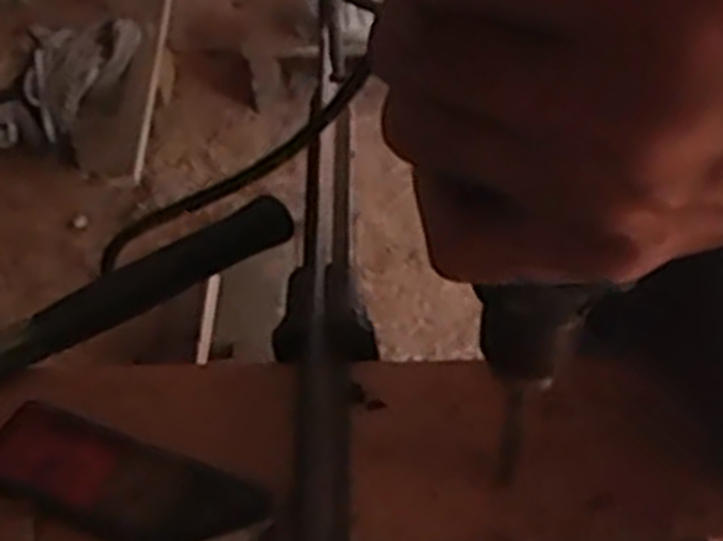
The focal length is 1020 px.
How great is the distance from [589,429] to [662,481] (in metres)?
0.04

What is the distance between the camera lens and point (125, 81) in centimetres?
177.4

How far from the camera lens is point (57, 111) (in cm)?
176.1

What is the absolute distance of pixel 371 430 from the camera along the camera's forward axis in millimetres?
440

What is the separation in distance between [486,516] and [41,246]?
1361 millimetres

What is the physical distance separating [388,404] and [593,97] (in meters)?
0.28

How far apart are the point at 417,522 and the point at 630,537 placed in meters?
0.09

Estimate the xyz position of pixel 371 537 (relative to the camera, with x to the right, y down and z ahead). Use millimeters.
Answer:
(4, 107, 401)

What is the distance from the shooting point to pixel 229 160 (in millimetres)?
1759

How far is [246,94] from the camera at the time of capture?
1850 mm

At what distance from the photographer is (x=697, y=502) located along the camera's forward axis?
1.312 feet

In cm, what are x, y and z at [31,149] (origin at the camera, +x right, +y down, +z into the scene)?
(-58.0, -20.8, 183.9)

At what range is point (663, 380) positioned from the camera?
16.69 inches

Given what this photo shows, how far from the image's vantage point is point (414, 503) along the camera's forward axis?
414mm

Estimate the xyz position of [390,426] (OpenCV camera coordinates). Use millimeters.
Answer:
(13, 69, 444)

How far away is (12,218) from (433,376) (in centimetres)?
135.9

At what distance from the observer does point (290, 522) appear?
1.312 feet

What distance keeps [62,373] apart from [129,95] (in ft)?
4.43
